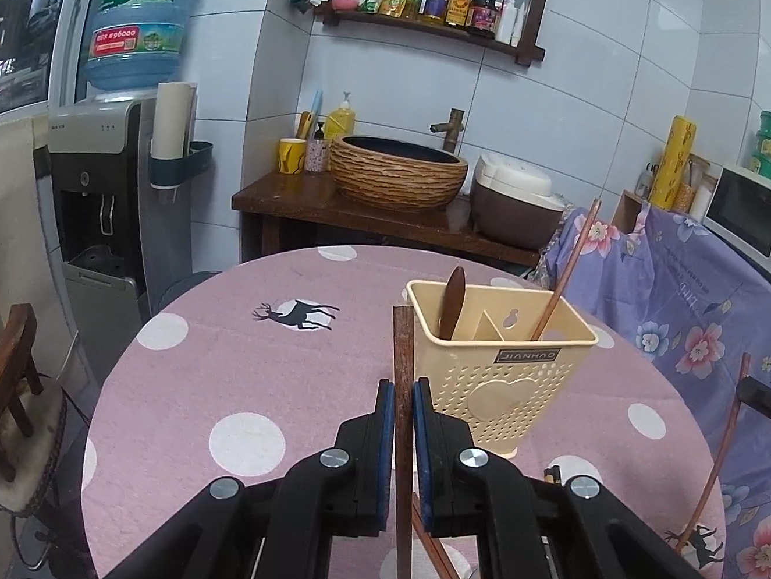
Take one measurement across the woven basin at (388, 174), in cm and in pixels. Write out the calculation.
True size ~ 34.0 cm
Edges: (330, 162), (460, 188)
Apparent size = sqrt((460 - 330)**2 + (188 - 162)**2) = 133 px
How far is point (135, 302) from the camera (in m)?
0.684
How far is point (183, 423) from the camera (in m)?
0.268
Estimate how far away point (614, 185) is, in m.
1.186
